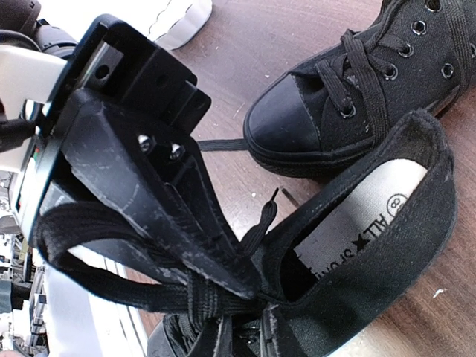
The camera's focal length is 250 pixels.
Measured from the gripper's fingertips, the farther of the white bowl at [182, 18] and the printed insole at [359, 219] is the white bowl.
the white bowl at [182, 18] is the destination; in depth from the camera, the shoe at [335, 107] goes farther
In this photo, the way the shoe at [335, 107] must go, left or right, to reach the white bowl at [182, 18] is left.
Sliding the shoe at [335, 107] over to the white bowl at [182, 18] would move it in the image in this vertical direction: up.
